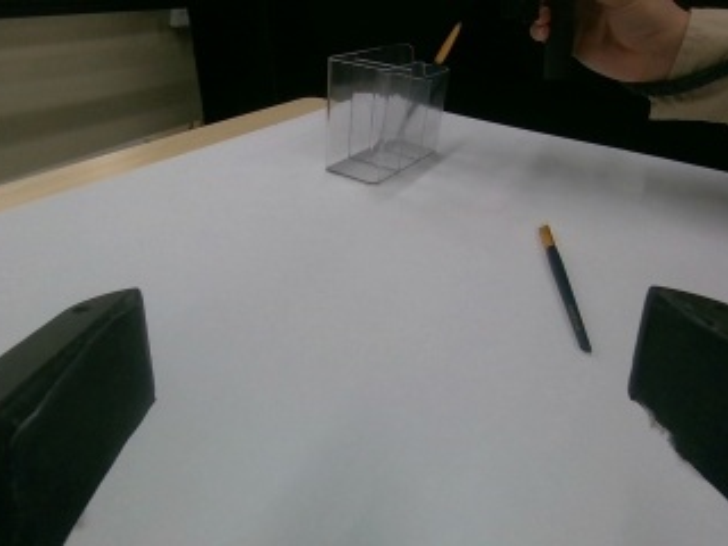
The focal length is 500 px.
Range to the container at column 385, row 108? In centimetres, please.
41.4 centimetres
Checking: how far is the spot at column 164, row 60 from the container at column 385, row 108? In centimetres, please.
155.9 centimetres
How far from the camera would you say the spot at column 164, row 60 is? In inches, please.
65.7 inches
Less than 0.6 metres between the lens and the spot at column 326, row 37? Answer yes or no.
no
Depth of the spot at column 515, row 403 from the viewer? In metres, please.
0.242 metres
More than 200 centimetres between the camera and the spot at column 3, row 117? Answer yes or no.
no
